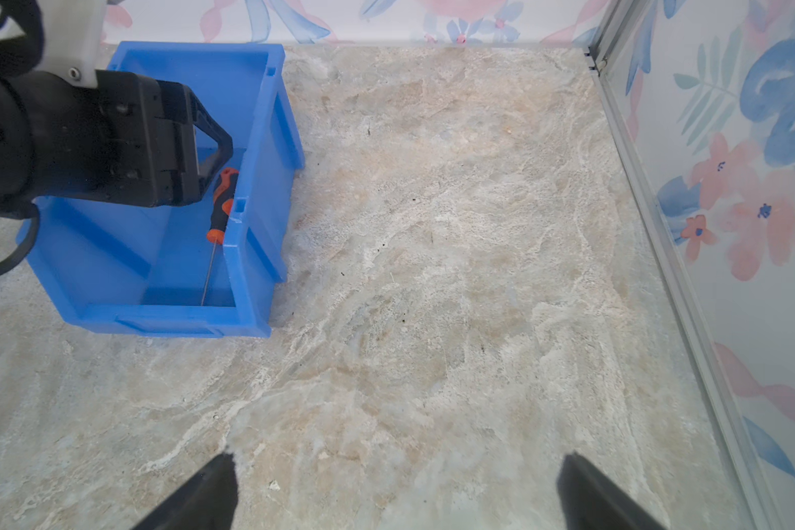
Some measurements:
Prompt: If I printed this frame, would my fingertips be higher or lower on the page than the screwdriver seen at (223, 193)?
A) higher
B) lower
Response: B

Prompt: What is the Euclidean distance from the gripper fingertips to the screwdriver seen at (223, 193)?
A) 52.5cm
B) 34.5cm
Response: B

